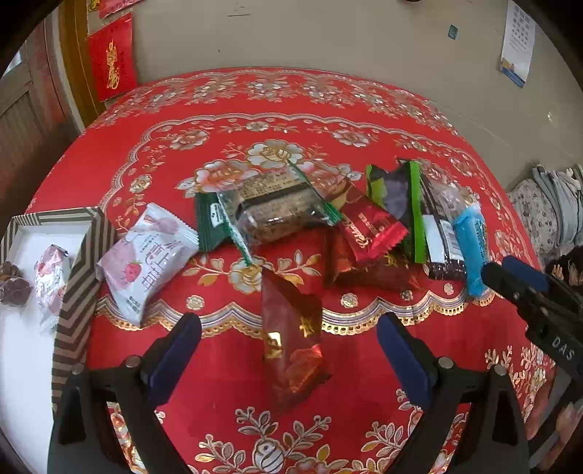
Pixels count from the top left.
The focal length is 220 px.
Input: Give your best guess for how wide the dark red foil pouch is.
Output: 2.8cm
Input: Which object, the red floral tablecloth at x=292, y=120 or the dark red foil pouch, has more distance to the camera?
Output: The red floral tablecloth
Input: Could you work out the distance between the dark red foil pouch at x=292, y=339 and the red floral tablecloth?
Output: 27.0cm
